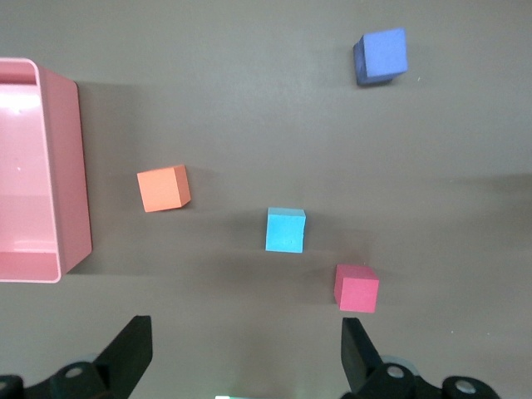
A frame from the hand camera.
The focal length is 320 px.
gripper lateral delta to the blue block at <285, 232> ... 0.036 m right.
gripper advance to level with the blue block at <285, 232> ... 0.344 m.
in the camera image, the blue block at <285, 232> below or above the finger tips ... Above.
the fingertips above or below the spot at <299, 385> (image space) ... Above.
